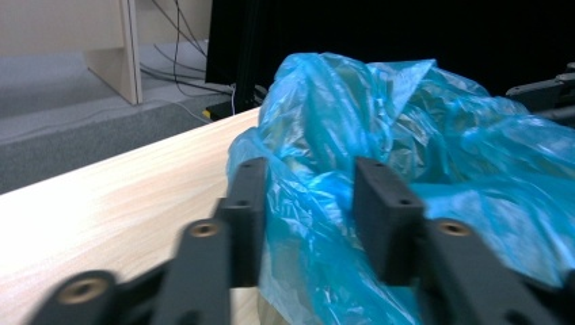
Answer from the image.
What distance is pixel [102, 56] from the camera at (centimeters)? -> about 165.6 cm
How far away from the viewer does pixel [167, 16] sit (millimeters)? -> about 1459 mm
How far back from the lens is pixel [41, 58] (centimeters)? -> about 181.0 cm
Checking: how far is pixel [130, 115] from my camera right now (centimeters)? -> about 156.4 cm
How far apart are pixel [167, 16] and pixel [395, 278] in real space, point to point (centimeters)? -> about 169.6 cm
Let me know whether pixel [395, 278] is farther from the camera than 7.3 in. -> no
